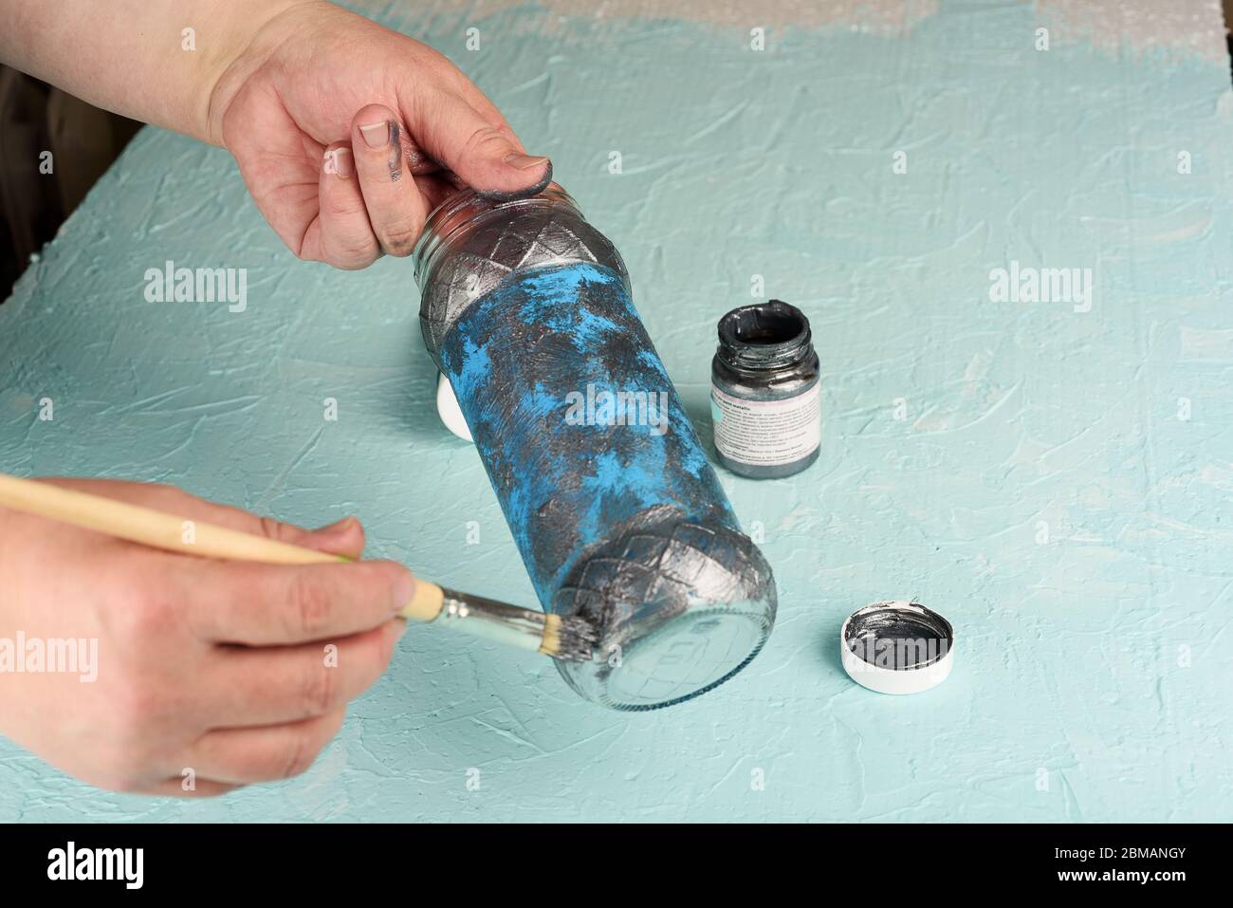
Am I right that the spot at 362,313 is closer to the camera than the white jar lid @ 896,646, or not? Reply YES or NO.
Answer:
NO.
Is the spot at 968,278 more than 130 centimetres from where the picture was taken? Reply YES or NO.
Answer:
NO.
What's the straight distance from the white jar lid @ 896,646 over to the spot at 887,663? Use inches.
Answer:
0.4 inches.
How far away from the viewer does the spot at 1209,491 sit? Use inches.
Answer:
28.9 inches.
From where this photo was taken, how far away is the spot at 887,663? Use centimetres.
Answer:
67.5 centimetres.
